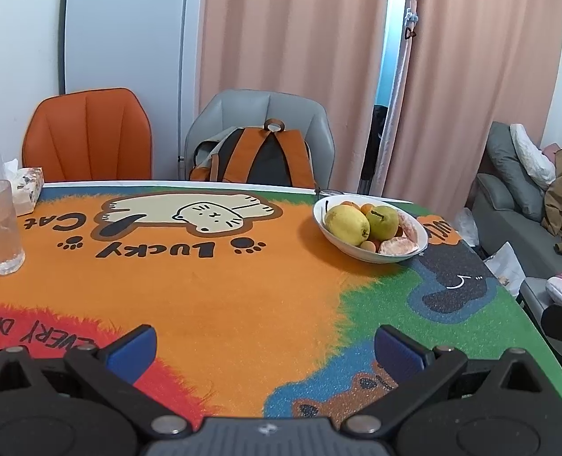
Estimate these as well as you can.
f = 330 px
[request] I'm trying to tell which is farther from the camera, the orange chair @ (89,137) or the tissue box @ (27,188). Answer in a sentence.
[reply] The orange chair is further away.
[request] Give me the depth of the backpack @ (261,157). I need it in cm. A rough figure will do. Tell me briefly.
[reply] About 94 cm.
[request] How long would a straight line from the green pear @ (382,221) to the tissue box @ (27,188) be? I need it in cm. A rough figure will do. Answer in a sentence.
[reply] My estimate is 66 cm.
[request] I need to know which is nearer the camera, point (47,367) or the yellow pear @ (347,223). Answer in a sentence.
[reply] Point (47,367) sits closer.
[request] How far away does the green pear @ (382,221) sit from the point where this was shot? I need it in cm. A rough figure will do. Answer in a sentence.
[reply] Its depth is about 51 cm.
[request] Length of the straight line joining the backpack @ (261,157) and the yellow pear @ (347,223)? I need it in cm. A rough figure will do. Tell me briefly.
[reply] Just about 51 cm.
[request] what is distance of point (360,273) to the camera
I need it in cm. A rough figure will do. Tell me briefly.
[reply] About 49 cm.
